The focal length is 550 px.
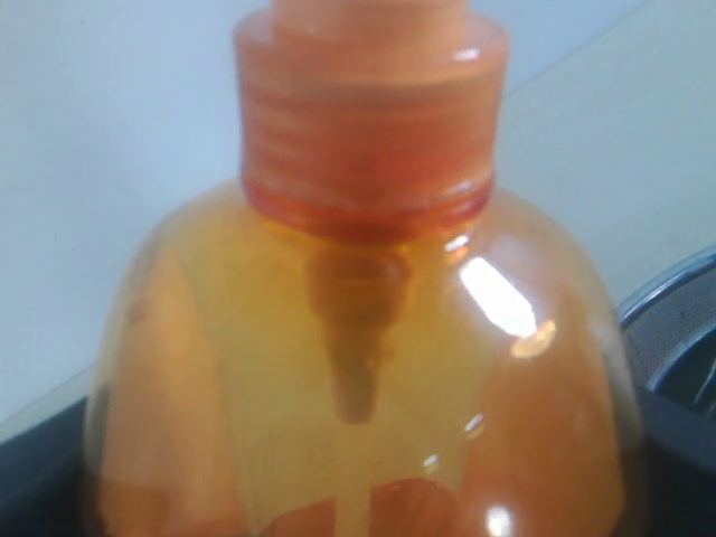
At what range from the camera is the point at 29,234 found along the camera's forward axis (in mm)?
405

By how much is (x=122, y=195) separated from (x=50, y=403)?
0.660 feet

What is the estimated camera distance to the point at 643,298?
17.6 cm

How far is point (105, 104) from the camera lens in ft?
1.25

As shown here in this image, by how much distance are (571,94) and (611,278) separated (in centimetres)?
21.9

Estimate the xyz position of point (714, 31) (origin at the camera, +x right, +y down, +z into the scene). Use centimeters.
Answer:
(29.1, -17.2, 45.1)

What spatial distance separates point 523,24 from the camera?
1.499 feet

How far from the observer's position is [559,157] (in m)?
0.41

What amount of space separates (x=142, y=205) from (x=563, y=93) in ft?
1.18

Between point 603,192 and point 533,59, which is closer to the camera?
point 603,192

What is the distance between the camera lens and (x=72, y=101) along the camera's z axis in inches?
14.63

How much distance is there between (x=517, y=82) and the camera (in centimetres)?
48.6

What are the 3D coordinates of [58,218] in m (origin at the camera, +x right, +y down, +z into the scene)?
(-0.218, -0.018, 0.407)

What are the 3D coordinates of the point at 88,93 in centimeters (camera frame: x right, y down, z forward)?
(-17.9, -10.1, 37.2)

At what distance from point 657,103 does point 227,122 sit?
320mm

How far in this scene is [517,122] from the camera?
472mm

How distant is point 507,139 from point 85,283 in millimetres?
361

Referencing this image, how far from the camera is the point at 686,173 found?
0.34 meters

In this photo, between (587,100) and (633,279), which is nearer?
(633,279)

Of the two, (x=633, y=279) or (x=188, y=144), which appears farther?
(x=188, y=144)

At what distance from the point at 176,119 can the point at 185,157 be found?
30mm
